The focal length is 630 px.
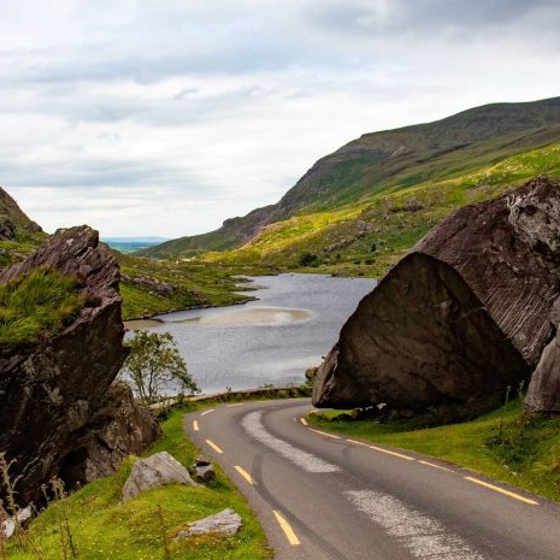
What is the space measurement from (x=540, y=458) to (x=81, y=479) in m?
19.5

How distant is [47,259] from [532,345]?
21569 millimetres

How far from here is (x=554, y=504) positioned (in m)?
15.3

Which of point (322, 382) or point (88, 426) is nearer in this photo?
point (88, 426)

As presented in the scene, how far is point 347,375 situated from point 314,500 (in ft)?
57.2

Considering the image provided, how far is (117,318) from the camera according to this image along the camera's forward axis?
26.8 meters

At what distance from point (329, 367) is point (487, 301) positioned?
1270 centimetres

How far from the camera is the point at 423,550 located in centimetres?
1257

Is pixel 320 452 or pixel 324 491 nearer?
pixel 324 491

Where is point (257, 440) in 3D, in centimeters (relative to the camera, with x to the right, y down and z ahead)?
(-120, 839, 3244)

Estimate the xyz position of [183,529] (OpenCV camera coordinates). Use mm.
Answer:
(-2320, 6007, 14828)

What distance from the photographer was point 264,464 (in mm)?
25318

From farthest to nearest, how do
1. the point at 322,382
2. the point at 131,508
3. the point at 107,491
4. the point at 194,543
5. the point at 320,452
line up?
the point at 322,382 → the point at 320,452 → the point at 107,491 → the point at 131,508 → the point at 194,543

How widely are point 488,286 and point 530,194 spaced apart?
4.80 meters

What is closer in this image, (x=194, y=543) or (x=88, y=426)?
(x=194, y=543)

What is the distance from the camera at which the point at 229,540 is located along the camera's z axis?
14.3m

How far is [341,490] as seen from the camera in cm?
1893

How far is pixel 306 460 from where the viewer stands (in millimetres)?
25170

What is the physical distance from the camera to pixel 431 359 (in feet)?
102

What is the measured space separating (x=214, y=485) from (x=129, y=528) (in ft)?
18.5

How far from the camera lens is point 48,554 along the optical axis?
14.4m

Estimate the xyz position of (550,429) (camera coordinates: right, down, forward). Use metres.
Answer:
(8.85, 4.89, 20.46)

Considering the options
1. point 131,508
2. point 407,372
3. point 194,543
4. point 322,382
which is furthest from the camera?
point 322,382
